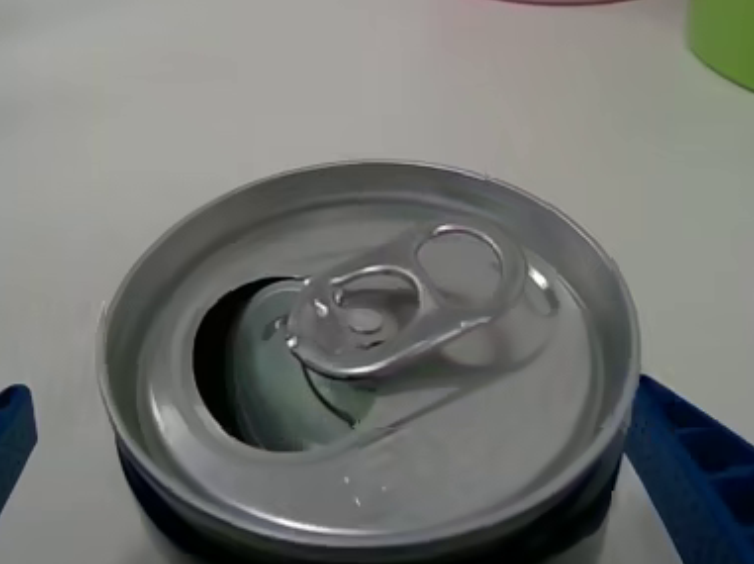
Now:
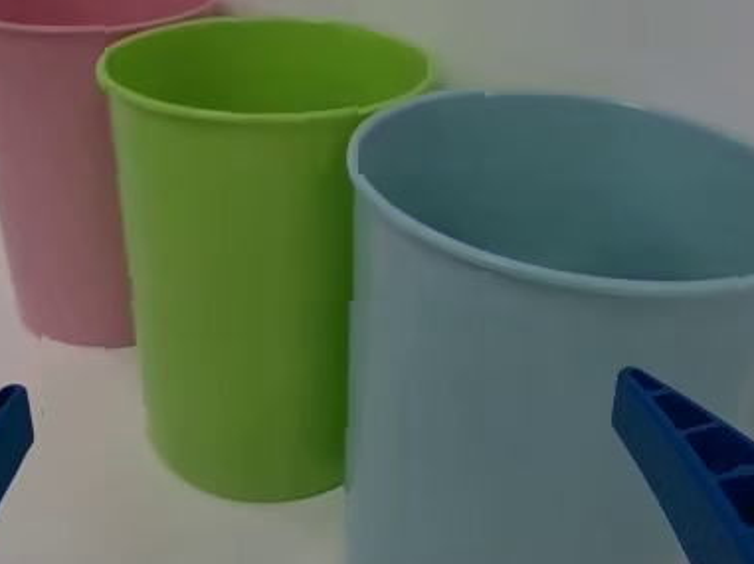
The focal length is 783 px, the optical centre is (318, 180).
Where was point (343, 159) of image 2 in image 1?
out of view
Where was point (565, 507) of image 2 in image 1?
out of view
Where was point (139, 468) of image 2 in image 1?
[721, 99]
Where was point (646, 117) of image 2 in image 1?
out of view
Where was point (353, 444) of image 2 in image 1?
out of view
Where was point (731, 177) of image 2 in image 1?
out of view
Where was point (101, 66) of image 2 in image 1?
out of view
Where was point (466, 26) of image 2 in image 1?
out of view
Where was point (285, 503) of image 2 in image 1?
out of view
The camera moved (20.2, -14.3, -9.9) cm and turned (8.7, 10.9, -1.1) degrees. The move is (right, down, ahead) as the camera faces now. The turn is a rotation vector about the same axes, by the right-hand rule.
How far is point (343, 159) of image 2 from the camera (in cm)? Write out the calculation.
Same point in image 1: out of view, so can't triangulate
Depth by eye ≈ 32.9 cm
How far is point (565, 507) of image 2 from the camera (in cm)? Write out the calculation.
Same point in image 1: out of view, so can't triangulate
Depth by eye ≈ 25.3 cm
